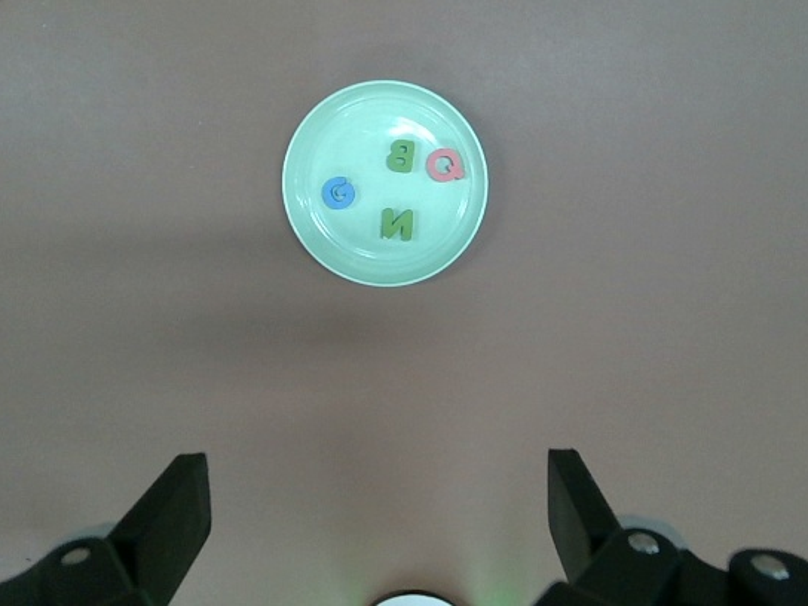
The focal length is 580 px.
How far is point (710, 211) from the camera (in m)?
0.573
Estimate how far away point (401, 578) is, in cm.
66.5
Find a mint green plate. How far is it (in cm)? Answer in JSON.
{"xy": [385, 183], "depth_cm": 57.5}
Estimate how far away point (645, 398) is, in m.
0.613
